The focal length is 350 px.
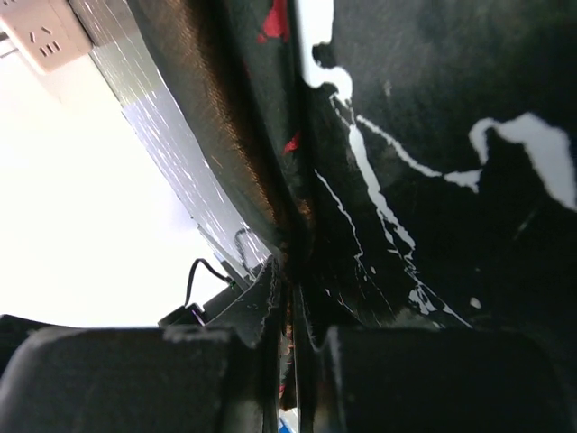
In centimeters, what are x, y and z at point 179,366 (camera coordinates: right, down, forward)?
(-1.1, 1.4, 3.3)

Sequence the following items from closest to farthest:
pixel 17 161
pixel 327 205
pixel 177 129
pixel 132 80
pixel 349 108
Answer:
1. pixel 349 108
2. pixel 327 205
3. pixel 177 129
4. pixel 132 80
5. pixel 17 161

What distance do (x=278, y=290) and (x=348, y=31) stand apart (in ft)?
0.27

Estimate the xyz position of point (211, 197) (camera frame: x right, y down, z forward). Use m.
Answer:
(-0.063, -0.018, 0.274)

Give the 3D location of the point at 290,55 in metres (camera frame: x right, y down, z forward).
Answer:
(0.000, -0.030, 0.063)

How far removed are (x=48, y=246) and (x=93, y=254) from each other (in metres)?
0.08

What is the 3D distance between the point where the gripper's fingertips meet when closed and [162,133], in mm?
201

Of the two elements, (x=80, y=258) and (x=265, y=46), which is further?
(x=80, y=258)

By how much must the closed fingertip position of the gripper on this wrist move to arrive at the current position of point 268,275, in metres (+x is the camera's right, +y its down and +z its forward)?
(-0.006, -0.001, -0.029)

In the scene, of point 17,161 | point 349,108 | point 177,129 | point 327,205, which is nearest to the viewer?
point 349,108

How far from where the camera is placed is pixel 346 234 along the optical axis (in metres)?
0.09

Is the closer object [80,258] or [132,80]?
[132,80]

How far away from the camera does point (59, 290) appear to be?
0.68m

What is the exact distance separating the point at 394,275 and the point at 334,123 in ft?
0.13

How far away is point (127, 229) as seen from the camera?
2.342 ft

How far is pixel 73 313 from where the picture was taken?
0.70 metres

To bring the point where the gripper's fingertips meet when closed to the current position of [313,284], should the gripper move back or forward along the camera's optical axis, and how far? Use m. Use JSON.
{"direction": "back", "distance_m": 0.038}

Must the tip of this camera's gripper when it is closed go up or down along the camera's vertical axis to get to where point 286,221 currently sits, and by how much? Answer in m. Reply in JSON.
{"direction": "up", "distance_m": 0.019}

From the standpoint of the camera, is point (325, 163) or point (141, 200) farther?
point (141, 200)

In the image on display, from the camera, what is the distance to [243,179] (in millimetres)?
108

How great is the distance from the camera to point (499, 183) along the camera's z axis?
4.2cm

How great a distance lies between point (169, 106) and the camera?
19.6 centimetres

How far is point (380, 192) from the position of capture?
66 millimetres

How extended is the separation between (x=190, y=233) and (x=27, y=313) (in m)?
0.34

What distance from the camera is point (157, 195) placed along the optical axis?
2.368 ft

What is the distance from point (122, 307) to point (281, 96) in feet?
2.59

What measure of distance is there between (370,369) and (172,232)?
0.77 m
